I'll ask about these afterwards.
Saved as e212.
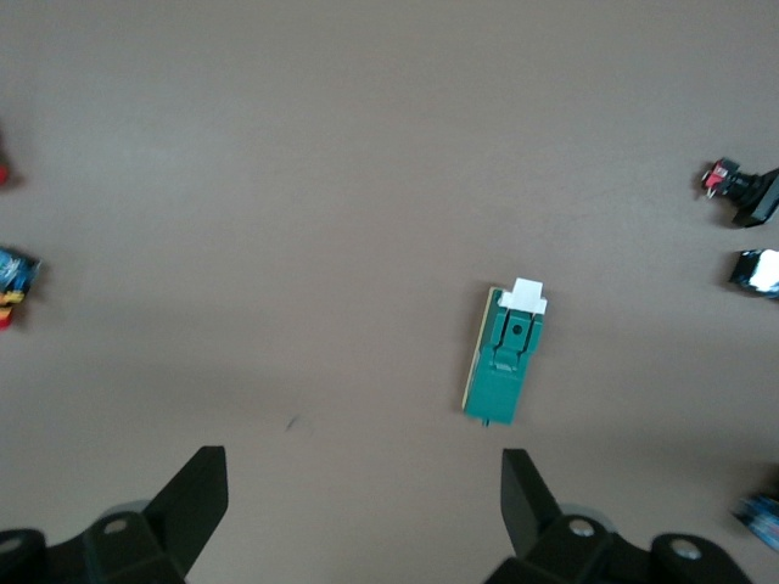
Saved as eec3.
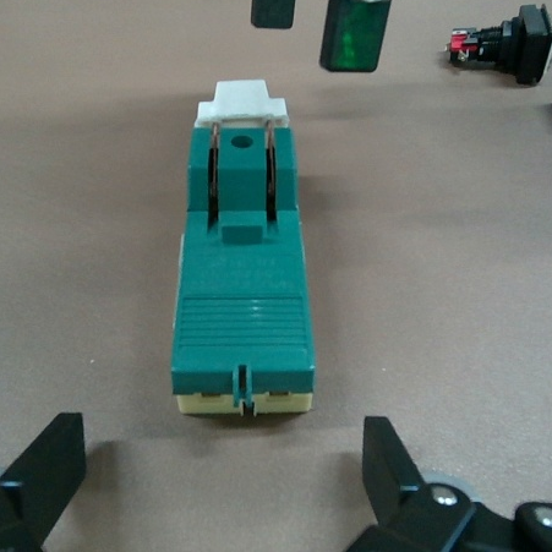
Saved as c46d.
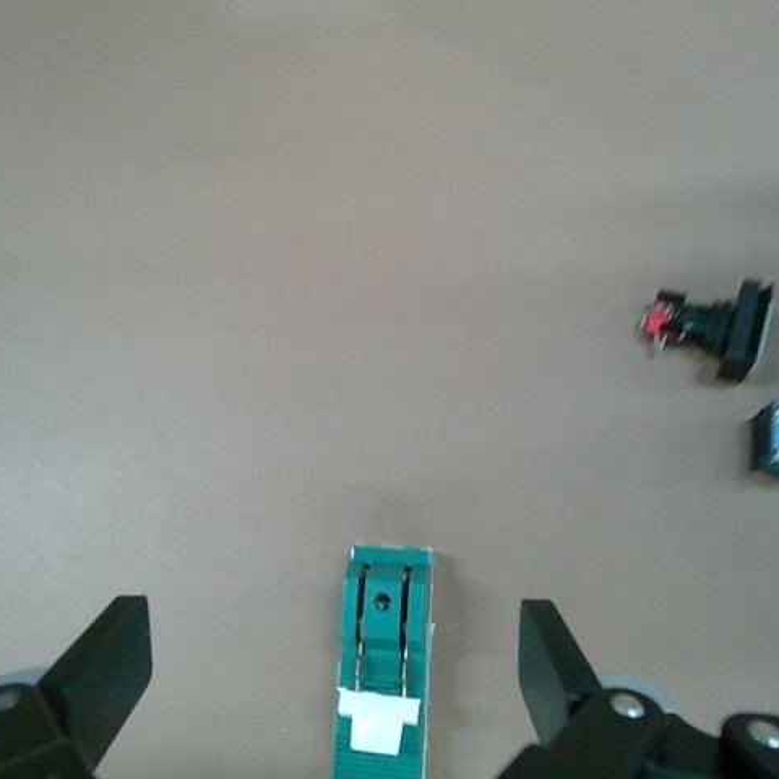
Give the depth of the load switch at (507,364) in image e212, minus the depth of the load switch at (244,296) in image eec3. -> 0.259 metres
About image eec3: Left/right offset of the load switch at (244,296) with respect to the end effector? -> 0.007 metres right
